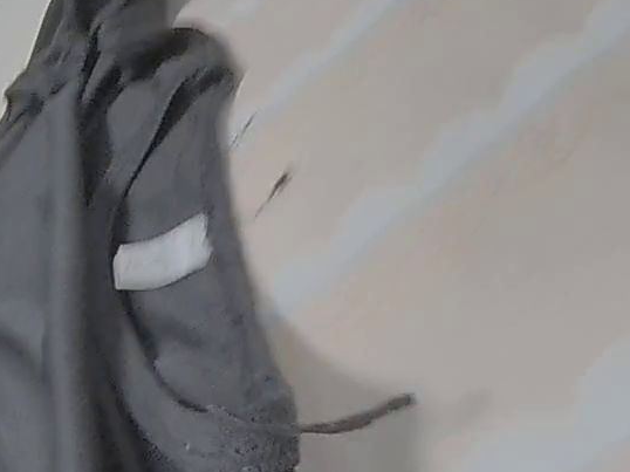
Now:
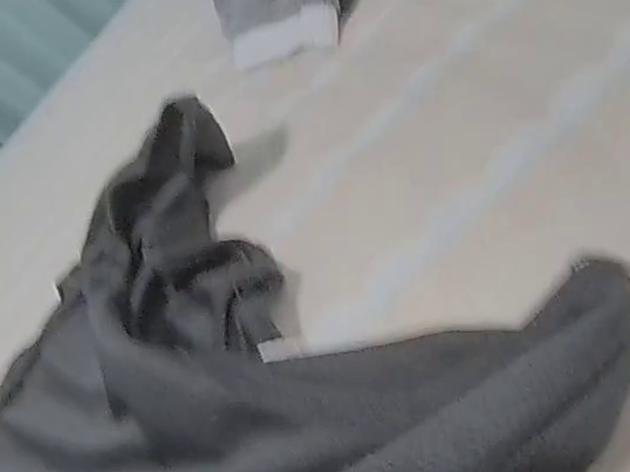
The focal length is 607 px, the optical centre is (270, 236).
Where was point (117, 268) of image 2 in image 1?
[72, 64]
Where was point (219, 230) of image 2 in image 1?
[178, 18]
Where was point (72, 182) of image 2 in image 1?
[17, 28]
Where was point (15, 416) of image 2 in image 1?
out of view
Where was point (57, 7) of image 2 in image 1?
out of view
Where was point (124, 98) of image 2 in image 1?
out of view
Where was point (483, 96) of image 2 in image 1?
out of view
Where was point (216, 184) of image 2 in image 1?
out of view
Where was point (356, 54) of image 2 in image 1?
out of view
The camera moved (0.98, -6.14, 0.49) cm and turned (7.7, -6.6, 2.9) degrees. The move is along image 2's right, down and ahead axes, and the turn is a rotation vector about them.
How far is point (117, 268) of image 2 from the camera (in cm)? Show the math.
Same point in image 1: (72, 64)
Lens distortion: too large to triangulate
Estimated depth ≈ 31.7 cm
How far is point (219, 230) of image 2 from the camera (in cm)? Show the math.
Same point in image 1: (178, 18)
Lens distortion: too large to triangulate
Estimated depth ≈ 30.7 cm
